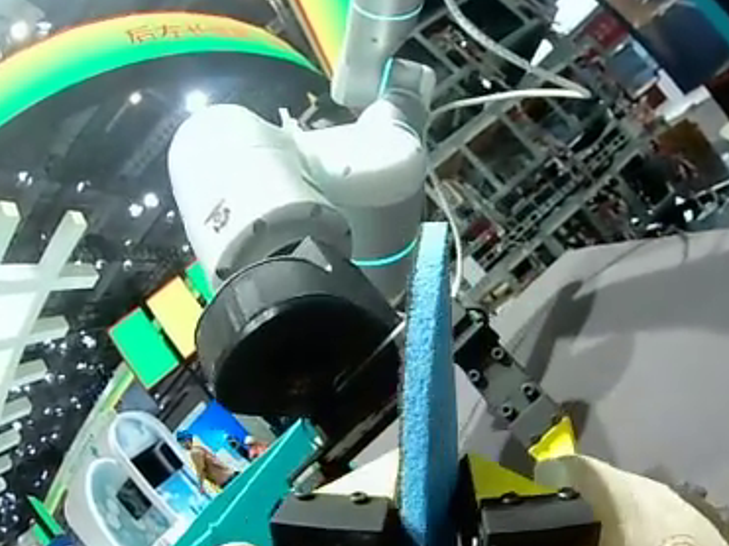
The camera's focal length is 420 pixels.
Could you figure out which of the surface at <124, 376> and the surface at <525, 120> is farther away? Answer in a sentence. It would be the surface at <124, 376>.
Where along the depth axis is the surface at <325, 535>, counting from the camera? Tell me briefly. About 0.07 metres.
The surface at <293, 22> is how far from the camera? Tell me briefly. 4.99 metres from the camera.
